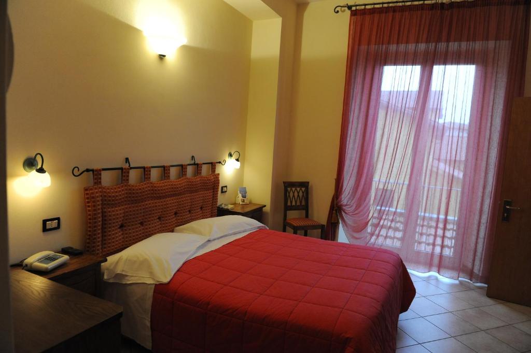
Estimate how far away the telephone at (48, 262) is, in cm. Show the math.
Edges: (23, 261), (67, 261)
Physical size across the view ≈ 25.2 cm
Size in the image = 67 - 23 = 44 px
Focal length ≈ 340 px
Distance = focal length * physical size / size in the image = 340 * 25.2 / 44 = 194.7 cm
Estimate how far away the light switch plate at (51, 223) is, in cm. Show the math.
Edges: (42, 226), (60, 222)
Physical size across the view ≈ 11.9 cm
Size in the image = sqrt((60 - 42)^2 + (226 - 222)^2) = 18 px
Distance = focal length * physical size / size in the image = 340 * 11.9 / 18 = 224.8 cm
